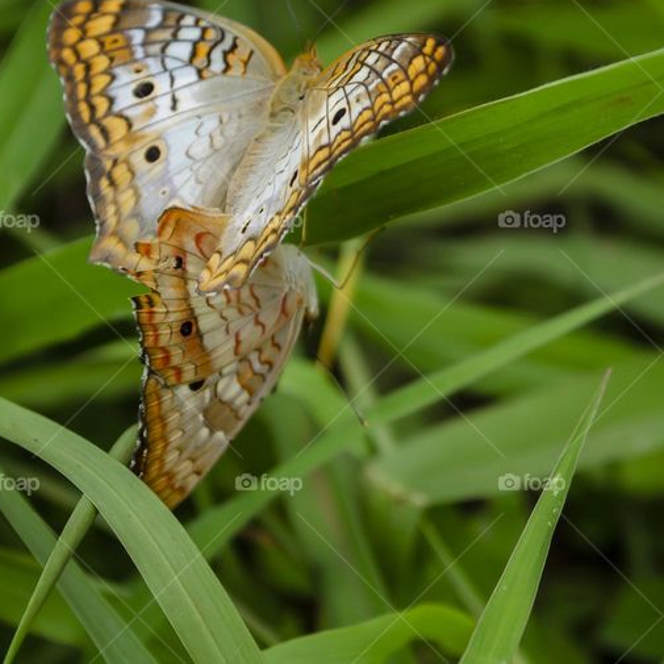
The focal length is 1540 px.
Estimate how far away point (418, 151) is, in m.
0.19
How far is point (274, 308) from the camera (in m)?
0.19
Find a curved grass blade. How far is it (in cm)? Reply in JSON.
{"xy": [585, 112], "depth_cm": 18.8}
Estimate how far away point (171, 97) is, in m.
0.20
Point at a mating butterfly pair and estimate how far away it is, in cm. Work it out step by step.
Pixel: (213, 195)
Endpoints: (182, 498), (229, 21)
Size in the image = √((229 - 182)² + (498 - 21)²) = 479 px
Real size ≈ 5.8 cm
Depth = focal length × real size / size in the image = 1540 × 5.8 / 479 = 18.6 cm
